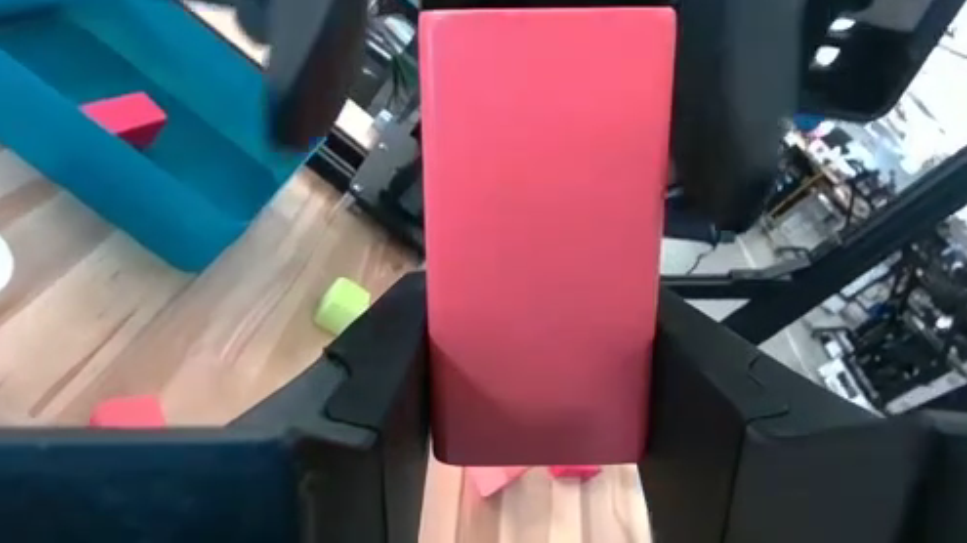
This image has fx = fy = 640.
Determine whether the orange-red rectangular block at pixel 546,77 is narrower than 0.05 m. yep
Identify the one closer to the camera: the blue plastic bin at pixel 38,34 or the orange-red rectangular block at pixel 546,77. orange-red rectangular block
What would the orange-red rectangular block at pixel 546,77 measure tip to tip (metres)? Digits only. 0.060
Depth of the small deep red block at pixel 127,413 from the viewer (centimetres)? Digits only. 32.4
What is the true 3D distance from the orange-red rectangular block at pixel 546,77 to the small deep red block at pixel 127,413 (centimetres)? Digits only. 33.3
